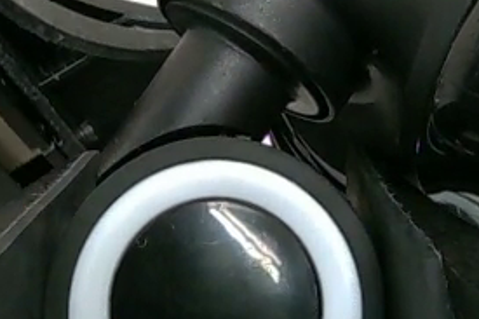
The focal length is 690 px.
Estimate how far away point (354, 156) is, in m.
0.139
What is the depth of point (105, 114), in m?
0.192
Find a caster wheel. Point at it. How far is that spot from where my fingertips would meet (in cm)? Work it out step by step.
Where the fingertips would meet: pixel (217, 158), depth ≈ 14.9 cm
Caster wheel: pixel (216, 302), depth ≈ 10.3 cm
Forward = object depth - fingertip depth = 10.3 - 14.9 = -4.6 cm
Right of the fingertips ≈ 0.2 cm
Down from the fingertips ≈ 1.6 cm
Straight-line distance = √(forward² + right² + down²) = √((-4.6)² + 0.2² + 1.6²) = 4.9 cm
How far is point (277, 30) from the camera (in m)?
0.127
